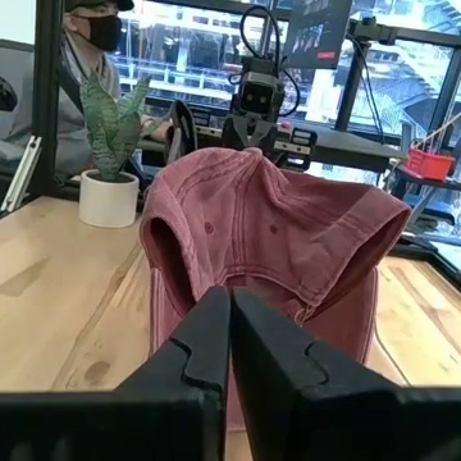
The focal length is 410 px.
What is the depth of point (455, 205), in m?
3.503
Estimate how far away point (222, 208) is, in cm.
31.9
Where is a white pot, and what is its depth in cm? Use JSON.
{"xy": [108, 199], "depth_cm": 65.8}
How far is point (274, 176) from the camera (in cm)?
33.5
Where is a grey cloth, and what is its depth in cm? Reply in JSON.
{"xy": [68, 129], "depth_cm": 79.4}
